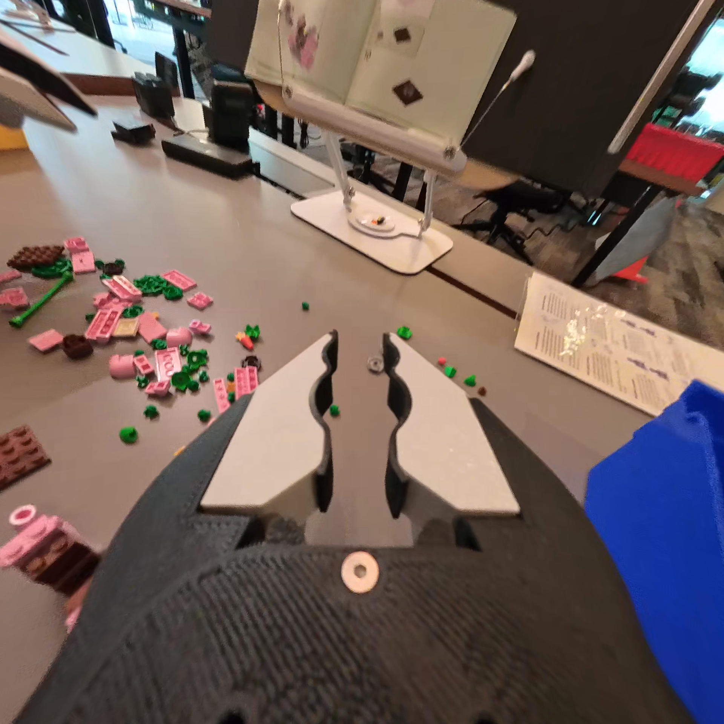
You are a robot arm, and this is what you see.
**Question:** What's the z-distance of point [721, 180] from the camera?
**Answer:** about 4.441 meters

**Question:** What's the z-distance of point [605, 69] from the camera?
**Answer:** about 0.251 meters

**Question:** What's the z-distance of point [287, 571] from the camera?
**Answer:** about 0.050 meters

